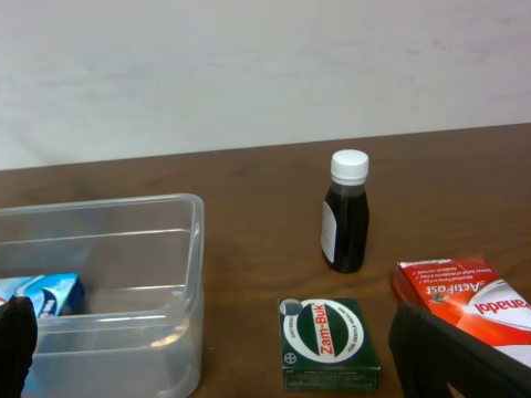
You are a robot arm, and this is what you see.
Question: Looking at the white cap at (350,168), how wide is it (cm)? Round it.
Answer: It's about 3 cm across.

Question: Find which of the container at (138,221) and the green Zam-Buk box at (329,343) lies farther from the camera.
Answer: The container, by depth.

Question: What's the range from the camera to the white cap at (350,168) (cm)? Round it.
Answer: It's about 29 cm away.

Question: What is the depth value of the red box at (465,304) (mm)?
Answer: About 253 mm.

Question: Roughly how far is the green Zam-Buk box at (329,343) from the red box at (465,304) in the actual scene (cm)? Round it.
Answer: 10 cm or so.

